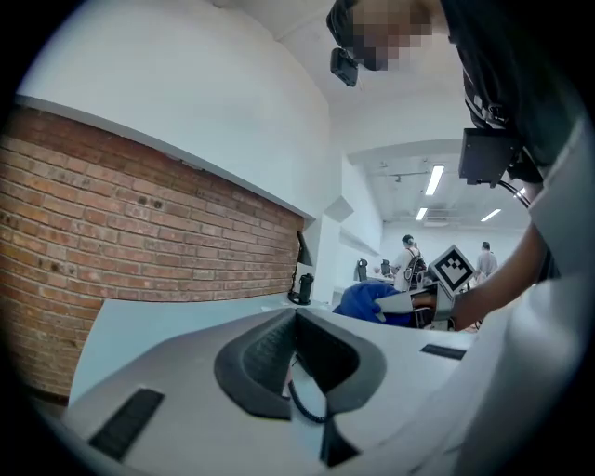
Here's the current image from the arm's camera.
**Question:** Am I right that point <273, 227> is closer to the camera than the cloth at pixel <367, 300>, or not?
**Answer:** no

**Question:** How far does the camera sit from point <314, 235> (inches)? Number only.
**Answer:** 48.3

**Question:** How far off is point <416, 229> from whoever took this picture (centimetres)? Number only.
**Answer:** 420.6

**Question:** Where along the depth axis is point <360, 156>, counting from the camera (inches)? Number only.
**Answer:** 50.8

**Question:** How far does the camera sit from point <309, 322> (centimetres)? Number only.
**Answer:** 8.6

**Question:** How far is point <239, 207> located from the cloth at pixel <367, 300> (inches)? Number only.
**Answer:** 31.5

